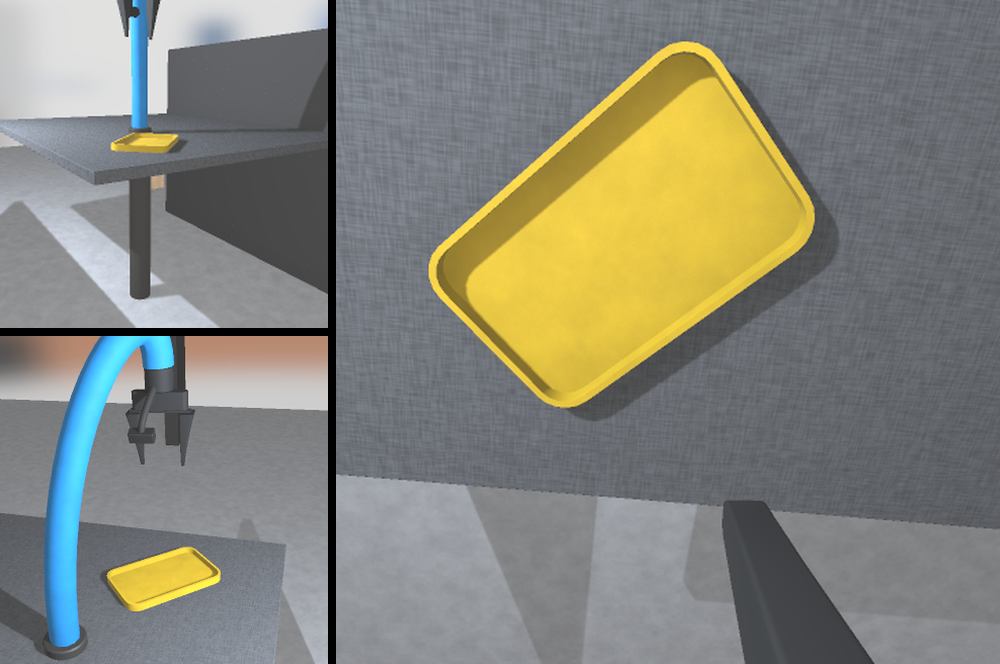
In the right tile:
Compute the depth of the tray at (625, 230) in camera coordinates. Roughly is fine.
=> 15 inches.
i need the depth for pixel (895, 600)
Roughly is fine.
=> 62 inches.
Is pixel (995, 458) nearer the camera than pixel (585, 76), or is it the reverse?
=> Pixel (585, 76).
Nearer to camera: pixel (887, 121), or pixel (869, 415)?
=> Pixel (887, 121).
